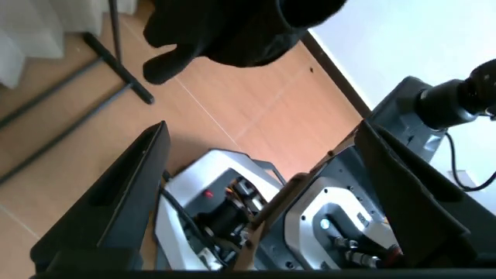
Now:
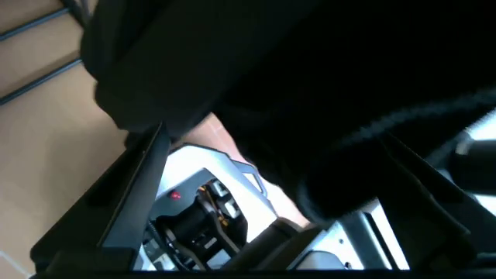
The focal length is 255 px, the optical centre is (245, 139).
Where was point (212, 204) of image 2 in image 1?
[240, 201]
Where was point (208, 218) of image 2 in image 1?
[239, 214]
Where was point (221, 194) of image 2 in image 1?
[247, 193]
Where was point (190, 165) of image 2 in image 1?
[217, 166]
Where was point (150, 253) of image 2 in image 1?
[194, 248]
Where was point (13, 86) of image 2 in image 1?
[68, 123]
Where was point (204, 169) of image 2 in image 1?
[231, 169]
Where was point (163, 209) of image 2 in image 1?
[200, 207]
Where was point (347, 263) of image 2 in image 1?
[349, 187]
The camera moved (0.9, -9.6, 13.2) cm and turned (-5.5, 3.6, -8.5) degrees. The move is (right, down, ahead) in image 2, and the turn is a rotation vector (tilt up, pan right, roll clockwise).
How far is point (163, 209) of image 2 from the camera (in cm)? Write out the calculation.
Match in image 1: (200, 207)
Lens distortion: small
With the camera's turn undone = (200, 207) rotated by (5.5, -3.6, 8.5) degrees = (177, 174)
Disparity in y = 174 − 209 = -35 px
Pixels from centre = 174 − 139 = 35 px
Depth = (focal length × move down − pixels from centre × move ahead) ÷ disparity = (255 × (-9.6) − 35 × 13.2) ÷ (-35) = (-2448 − 462) ÷ (-35) = -2910 ÷ (-35) = 83.1 cm
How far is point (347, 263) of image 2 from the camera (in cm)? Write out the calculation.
Match in image 1: (349, 187)
Lens distortion: small
With the camera's turn undone = (349, 187) rotated by (5.5, -3.6, 8.5) degrees = (323, 174)
Disparity in y = 174 − 263 = -89 px
Pixels from centre = 174 − 139 = 35 px
Depth = (focal length × move down − pixels from centre × move ahead) ÷ disparity = (255 × (-9.6) − 35 × 13.2) ÷ (-89) = (-2448 − 462) ÷ (-89) = -2910 ÷ (-89) = 32.7 cm
